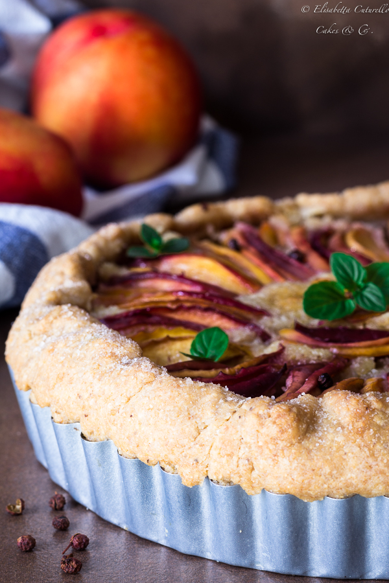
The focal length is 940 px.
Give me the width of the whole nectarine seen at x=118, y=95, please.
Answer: 6.7 cm
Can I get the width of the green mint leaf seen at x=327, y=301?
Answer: 1.5 cm
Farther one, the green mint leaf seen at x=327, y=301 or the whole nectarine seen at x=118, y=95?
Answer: The whole nectarine
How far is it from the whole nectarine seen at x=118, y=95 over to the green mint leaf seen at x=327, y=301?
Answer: 18.2 cm
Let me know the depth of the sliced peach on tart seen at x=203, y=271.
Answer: 30.5 cm
